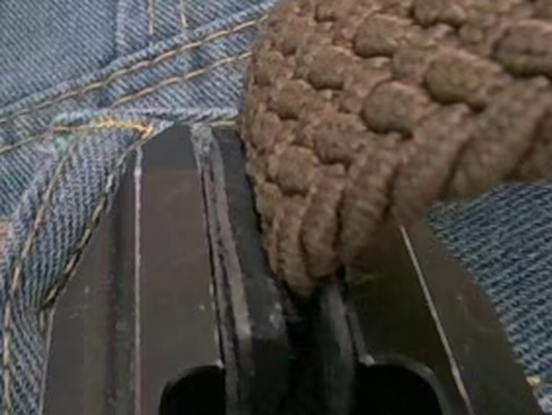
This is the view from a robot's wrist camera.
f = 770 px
* **true distance the surface at (412,30) to the surface at (57,255):** 5.1cm.
* **foreground pick, the surface at (368,320) vs the surface at (20,65):** The surface at (368,320).
* **distance between the surface at (500,110) and the surface at (20,65):** 8.8cm.
